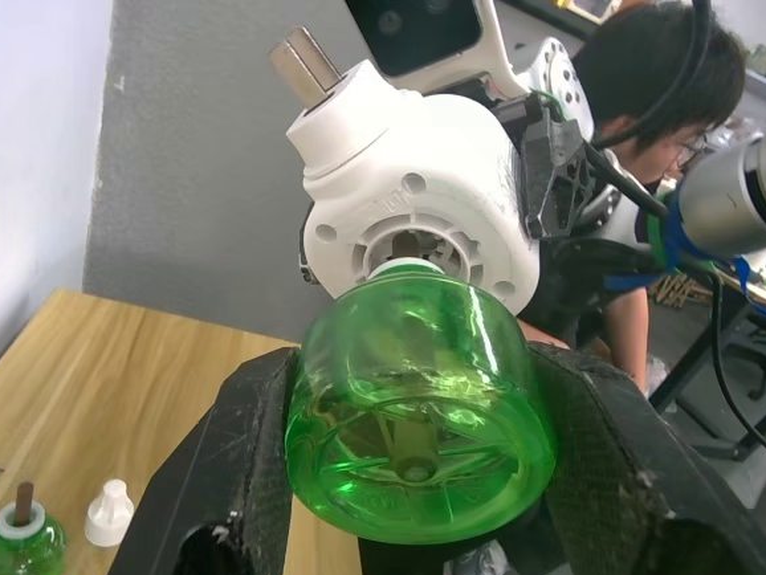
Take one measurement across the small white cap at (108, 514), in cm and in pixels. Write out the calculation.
True size: about 4.2 cm
Endpoints: (96, 545), (123, 481)
Size in the image = sqrt((123 - 96)^2 + (545 - 481)^2) = 69 px
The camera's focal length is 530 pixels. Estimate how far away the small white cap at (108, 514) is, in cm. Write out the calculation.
Distance from the camera = focal length * true size / size in the image = 530 * 4.2 / 69 = 32.3 cm
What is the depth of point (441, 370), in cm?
7.6
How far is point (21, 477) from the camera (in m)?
0.328
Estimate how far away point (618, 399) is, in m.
0.070
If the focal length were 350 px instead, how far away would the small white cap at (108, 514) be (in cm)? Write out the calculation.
Distance from the camera = focal length * true size / size in the image = 350 * 4.2 / 69 = 21.3 cm
